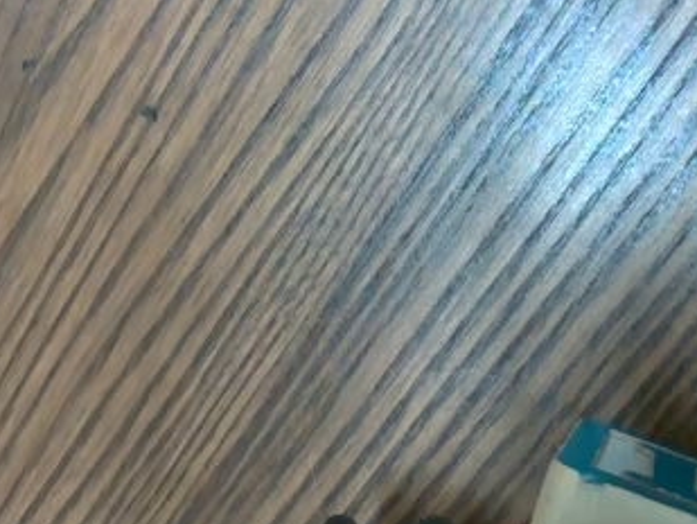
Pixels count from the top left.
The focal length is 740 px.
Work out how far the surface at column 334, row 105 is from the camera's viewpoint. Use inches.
Around 4.5 inches
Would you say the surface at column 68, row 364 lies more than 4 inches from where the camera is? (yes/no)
Yes
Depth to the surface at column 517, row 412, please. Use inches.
Around 4.0 inches
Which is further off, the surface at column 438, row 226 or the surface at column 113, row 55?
The surface at column 113, row 55
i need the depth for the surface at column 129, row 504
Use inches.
Around 5.0 inches
